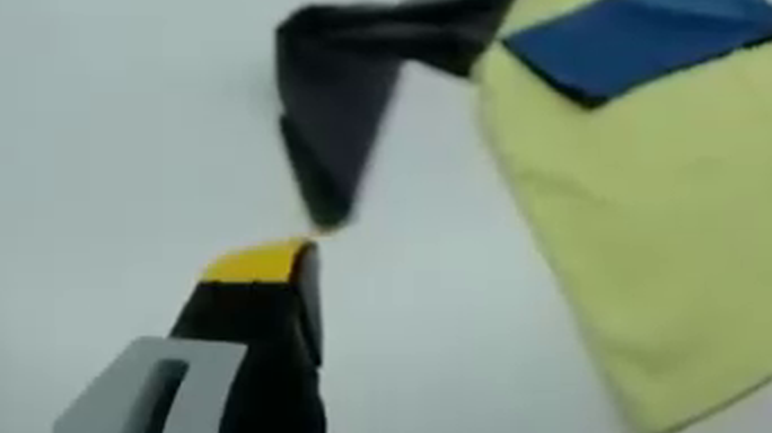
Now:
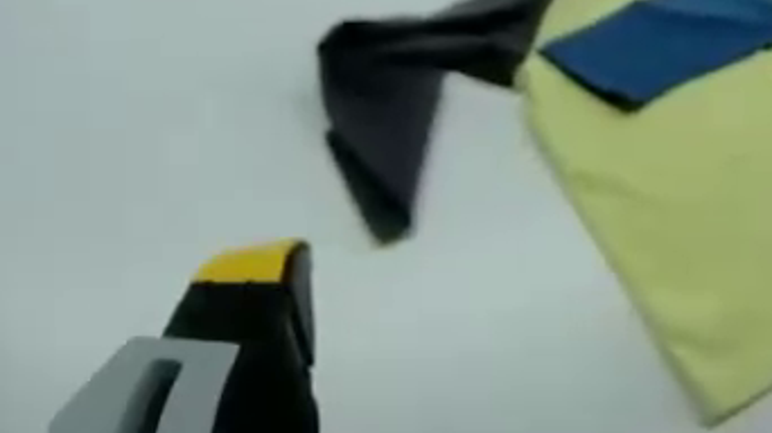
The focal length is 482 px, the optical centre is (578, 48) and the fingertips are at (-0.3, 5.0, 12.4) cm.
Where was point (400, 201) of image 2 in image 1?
[342, 191]
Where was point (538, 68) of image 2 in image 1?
[498, 60]
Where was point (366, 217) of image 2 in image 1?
[309, 206]
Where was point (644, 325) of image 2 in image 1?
[581, 335]
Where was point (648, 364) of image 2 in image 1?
[585, 376]
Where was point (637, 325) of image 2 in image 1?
[575, 335]
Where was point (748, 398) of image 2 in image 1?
[690, 416]
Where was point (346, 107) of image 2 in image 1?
[299, 92]
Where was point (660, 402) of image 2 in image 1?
[595, 416]
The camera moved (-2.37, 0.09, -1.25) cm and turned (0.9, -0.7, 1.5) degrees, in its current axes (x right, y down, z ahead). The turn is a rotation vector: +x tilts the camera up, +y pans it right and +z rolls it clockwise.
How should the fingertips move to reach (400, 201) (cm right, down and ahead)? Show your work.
Same point in image 1: (342, 191)
Lens distortion: too large to triangulate
Depth ≈ 24.4 cm
Right of the camera ≈ -9.8 cm
Down from the camera ≈ 8.5 cm
From the fingertips = (right, down, depth) − fingertips = (-9.8, 8.5, 24.4) − (-0.3, 5.0, 12.4) = (-9.5, 3.5, 12.0) cm
Would the fingertips close on that exact spot? no
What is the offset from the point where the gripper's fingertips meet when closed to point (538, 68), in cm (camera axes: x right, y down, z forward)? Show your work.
Same point in image 1: (498, 60)
Lens distortion: small
With the camera's turn undone = (498, 60) rotated by (-0.9, 0.7, -1.5) degrees = (504, 70)
Shift in x = 504 − 538 = -34 px
Pixels from centre = 504 − 578 = -74 px
Depth = (focal length × move right − pixels from centre × move ahead) / shift = (482 × (-2.37) − (-74) × (-1.25)) / (-34) = (-1142.34 − 92.5) / (-34) = -1234.84 / (-34) = 36.3 cm
Right of the camera = (x − centre x) × depth / focal length = (538 − 578) × 36.3 / 482 = -3.0 cm
Down from the camera = (y − centre y) × depth / focal length = (68 − 48) × 36.3 / 482 = 1.5 cm
From the fingertips = (right, down, depth) − fingertips = (-3.0, 1.5, 36.3) − (-0.3, 5.0, 12.4) = (-2.7, -3.5, 23.9) cm
Would the fingertips close on that exact spot? no
